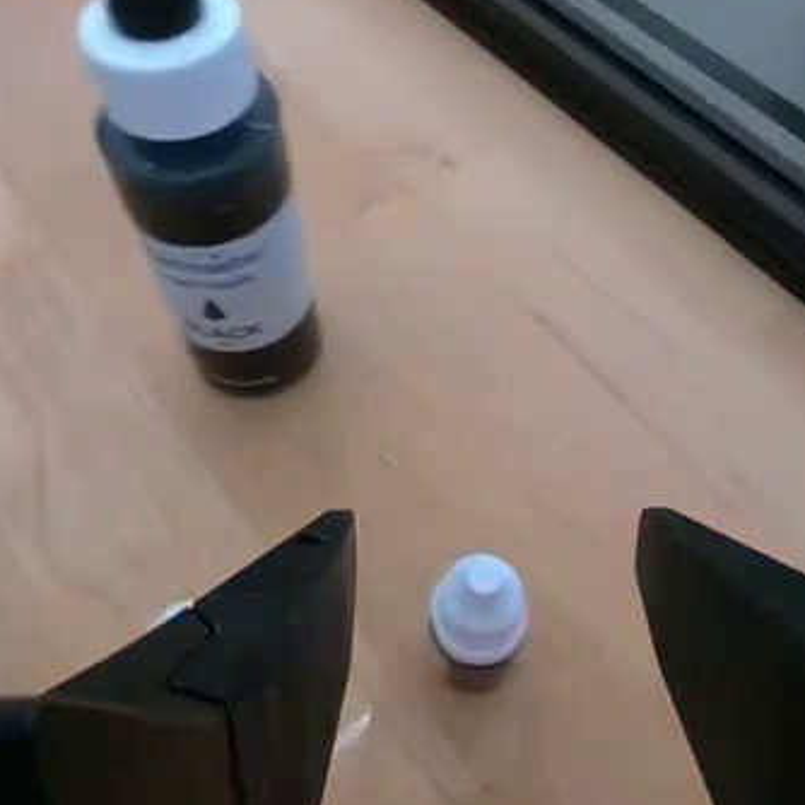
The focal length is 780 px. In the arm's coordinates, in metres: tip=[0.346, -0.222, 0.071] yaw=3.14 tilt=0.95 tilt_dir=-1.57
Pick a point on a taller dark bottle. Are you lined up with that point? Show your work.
Taller dark bottle: at (210, 206)
Going straight down, the gripper lands at: (478, 657)
Gap right in the picture ~ -0.050 m
Gap up in the picture ~ 0.064 m
Picture right, in the arm's axes = (cos(yaw), sin(yaw)) = (cos(3.14), sin(3.14)) = (-1.000, 0.002)
Picture up, in the arm's axes = (-sin(yaw), cos(yaw)) = (-0.002, -1.000)
Move = gap right * picture right + gap up * picture up = -0.050 * (-1.000, 0.002) + 0.064 * (-0.002, -1.000) = (0.050, -0.064) m
Goal = tip + move = (0.346, -0.222) + (0.050, -0.064) = (0.396, -0.286) m
Distance to move = sqrt(0.050**2 + (-0.064)**2) = 0.081 m
Lined up (within 0.02 m)? 0.081 >= 0.02, so no
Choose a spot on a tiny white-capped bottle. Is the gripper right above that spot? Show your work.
Tiny white-capped bottle: at (478, 613)
Going straight down, the gripper lands at: (478, 657)
Gap right in the picture ~ -0.001 m
Gap up in the picture ~ 0.006 m
Picture right, in the arm's axes = (cos(yaw), sin(yaw)) = (cos(3.14), sin(3.14)) = (-1.000, 0.002)
Picture up, in the arm's axes = (-sin(yaw), cos(yaw)) = (-0.002, -1.000)
Move = gap right * picture right + gap up * picture up = -0.001 * (-1.000, 0.002) + 0.006 * (-0.002, -1.000) = (0.001, -0.006) m
Goal = tip + move = (0.346, -0.222) + (0.001, -0.006) = (0.347, -0.228) m
Distance to move = sqrt(0.001**2 + (-0.006)**2) = 0.006 m
Lined up (within 0.02 m)? 0.006 < 0.02, so yes
